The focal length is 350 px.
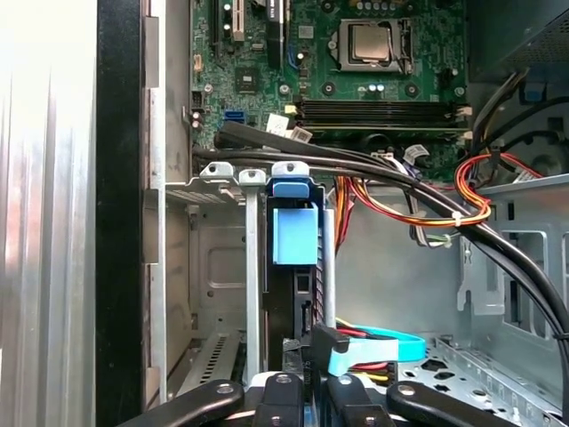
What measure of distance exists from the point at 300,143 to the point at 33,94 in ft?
0.856

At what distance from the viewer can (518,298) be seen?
31.2 centimetres

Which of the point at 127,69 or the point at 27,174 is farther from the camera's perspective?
the point at 27,174

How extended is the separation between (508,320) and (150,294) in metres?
0.263

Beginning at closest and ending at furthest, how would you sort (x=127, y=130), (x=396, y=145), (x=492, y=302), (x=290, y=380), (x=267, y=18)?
(x=290, y=380)
(x=127, y=130)
(x=267, y=18)
(x=492, y=302)
(x=396, y=145)

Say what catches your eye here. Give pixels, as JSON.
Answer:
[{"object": "light blue cable", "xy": [381, 347]}]

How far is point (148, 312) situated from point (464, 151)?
283mm

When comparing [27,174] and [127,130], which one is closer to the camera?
[127,130]

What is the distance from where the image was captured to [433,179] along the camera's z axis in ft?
1.022

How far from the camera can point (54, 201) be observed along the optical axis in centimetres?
31.4

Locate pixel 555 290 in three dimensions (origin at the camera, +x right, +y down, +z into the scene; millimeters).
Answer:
(154, 41, 198)

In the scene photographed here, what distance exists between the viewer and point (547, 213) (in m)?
0.224

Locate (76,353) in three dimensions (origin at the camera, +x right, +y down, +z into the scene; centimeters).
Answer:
(-18.7, 12.1, 31.1)

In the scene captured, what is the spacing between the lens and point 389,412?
0.335 feet

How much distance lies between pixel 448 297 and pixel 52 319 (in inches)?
14.23

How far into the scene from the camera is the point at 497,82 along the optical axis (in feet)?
1.057

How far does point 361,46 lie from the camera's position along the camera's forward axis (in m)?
0.304

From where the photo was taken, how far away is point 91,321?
31.2cm
